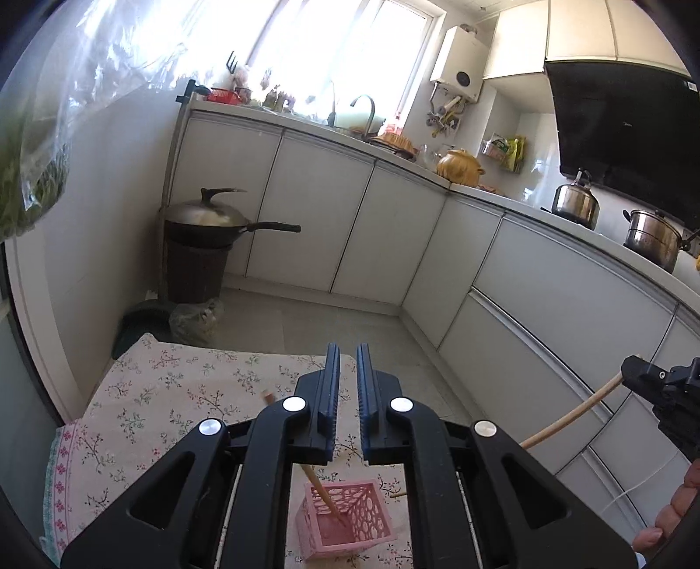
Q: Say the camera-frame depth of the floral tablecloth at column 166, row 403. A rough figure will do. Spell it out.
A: thirty centimetres
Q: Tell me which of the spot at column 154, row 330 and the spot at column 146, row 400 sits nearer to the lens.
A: the spot at column 146, row 400
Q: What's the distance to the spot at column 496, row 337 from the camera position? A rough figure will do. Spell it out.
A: eighty-four centimetres
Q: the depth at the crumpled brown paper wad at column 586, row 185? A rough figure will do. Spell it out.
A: not in view
